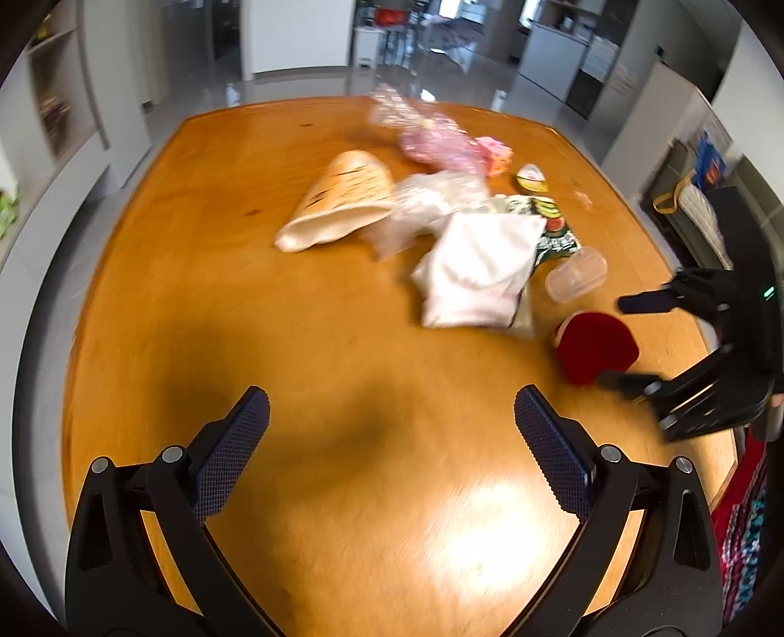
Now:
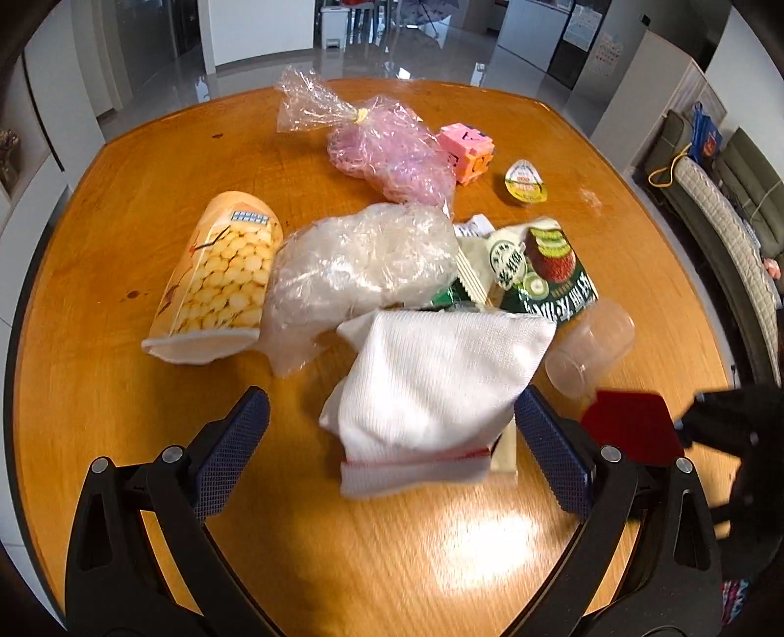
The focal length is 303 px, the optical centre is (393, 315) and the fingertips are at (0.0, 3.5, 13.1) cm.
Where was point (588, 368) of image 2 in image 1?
[572, 286]
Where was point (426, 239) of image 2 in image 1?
[474, 190]
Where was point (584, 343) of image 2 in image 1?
[569, 268]
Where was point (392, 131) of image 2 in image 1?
[447, 135]
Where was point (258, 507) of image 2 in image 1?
[356, 342]
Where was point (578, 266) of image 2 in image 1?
[566, 226]
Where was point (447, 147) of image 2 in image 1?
[480, 149]
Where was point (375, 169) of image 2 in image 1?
[436, 157]
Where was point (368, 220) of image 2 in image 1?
[441, 177]
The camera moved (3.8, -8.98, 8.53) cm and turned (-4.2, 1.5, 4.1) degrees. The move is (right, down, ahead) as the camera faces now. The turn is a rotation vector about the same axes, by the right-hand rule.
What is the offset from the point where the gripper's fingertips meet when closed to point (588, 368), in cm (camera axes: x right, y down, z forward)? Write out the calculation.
In image 1: (572, 286)
Lens distortion: too large to triangulate
Estimated depth ~ 15.0 cm
Right of the camera ~ 11.5 cm
Down from the camera ~ 3.1 cm
From the fingertips = (right, down, depth) - fingertips = (11.5, 3.1, 15.0) - (0.0, 3.5, 13.1) = (11.5, -0.4, 1.9) cm
If I closed now, would that point be between the fingertips? no
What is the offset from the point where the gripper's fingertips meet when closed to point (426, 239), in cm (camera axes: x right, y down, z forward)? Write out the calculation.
In image 1: (474, 190)
Lens distortion: too large to triangulate
Estimated depth ~ 14.1 cm
Right of the camera = (x - centre x) * depth / focal length = (426 - 393) * 14.1 / 303 = 1.5 cm
Down from the camera = (y - centre y) * depth / focal length = (239 - 315) * 14.1 / 303 = -3.5 cm
From the fingertips = (right, down, depth) - fingertips = (1.5, -3.5, 14.1) - (0.0, 3.5, 13.1) = (1.5, -7.0, 1.0) cm
If I closed now, would that point be between the fingertips? no
